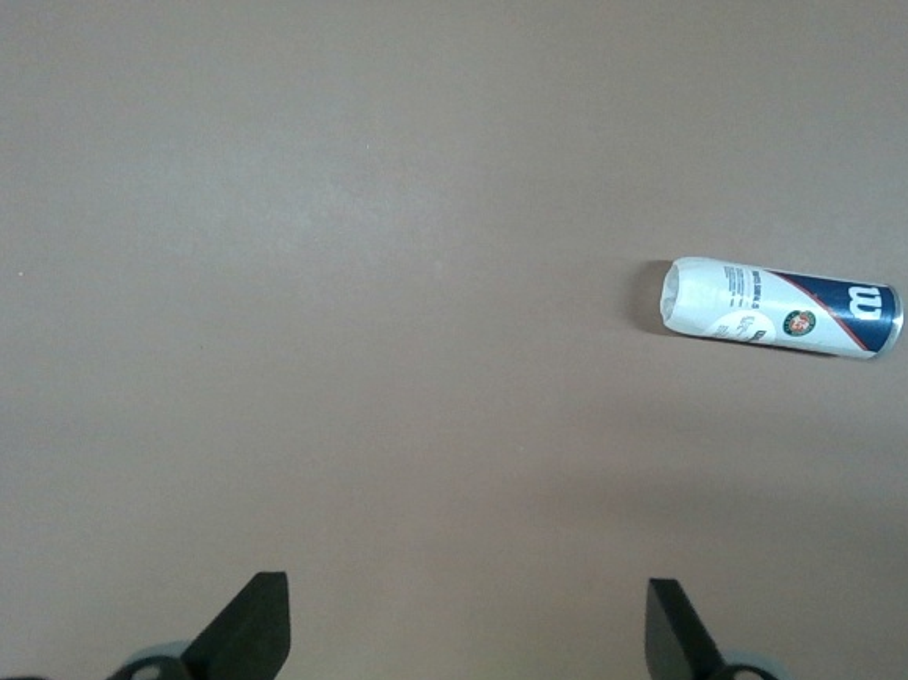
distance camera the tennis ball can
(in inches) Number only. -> 22.4
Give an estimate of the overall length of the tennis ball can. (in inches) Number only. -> 8.9
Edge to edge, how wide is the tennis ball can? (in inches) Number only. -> 2.8
